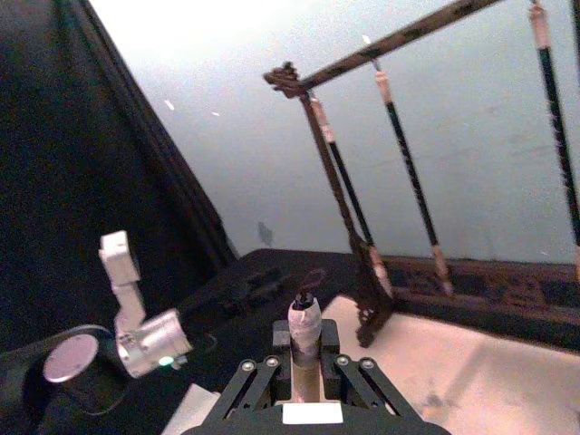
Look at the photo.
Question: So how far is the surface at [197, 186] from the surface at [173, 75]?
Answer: 31.5cm.

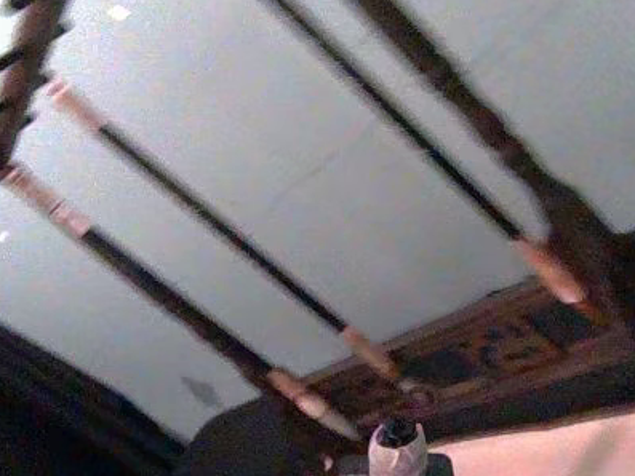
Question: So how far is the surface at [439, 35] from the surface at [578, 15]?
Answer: 8.3cm.

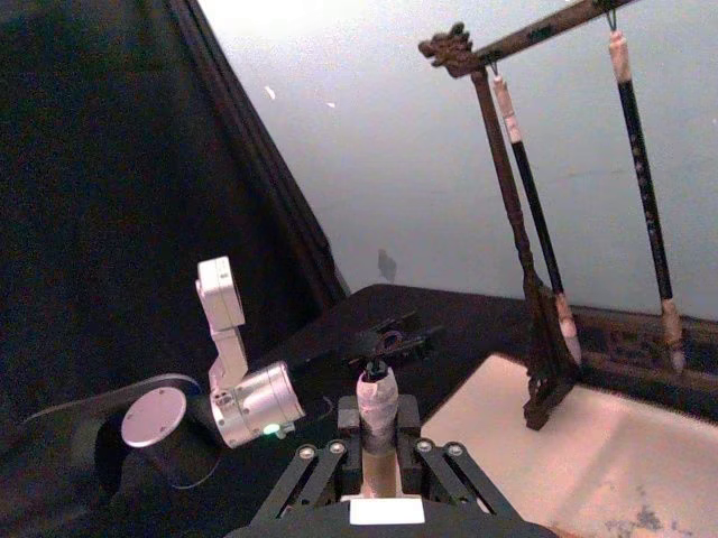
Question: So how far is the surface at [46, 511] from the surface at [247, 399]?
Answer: 18.8cm.

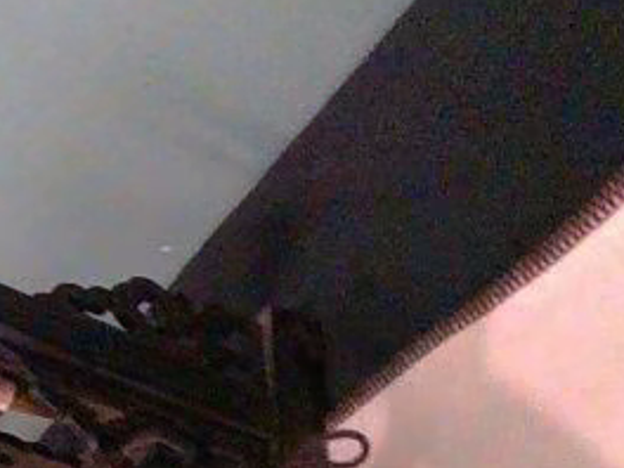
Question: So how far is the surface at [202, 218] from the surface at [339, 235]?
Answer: 11.8cm.

